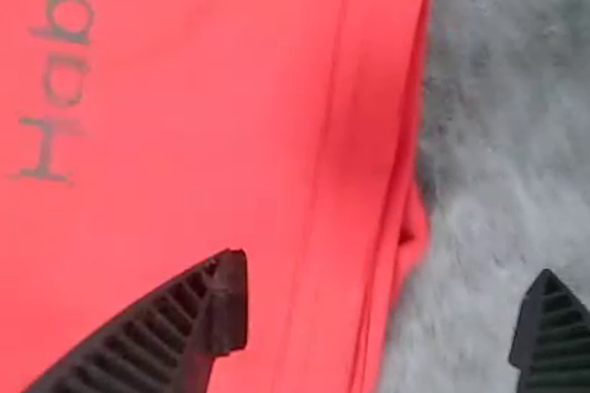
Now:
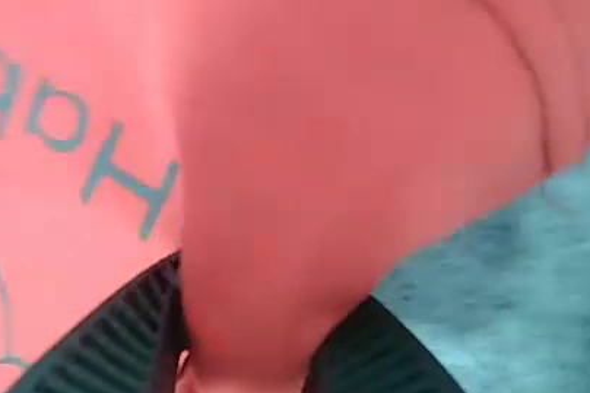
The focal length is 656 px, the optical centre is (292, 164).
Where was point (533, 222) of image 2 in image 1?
out of view
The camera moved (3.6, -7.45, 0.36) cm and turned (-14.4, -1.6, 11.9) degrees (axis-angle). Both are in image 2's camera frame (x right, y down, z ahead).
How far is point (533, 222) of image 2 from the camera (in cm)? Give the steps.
In image 1: out of view, so can't triangulate
Estimated depth ≈ 16.6 cm
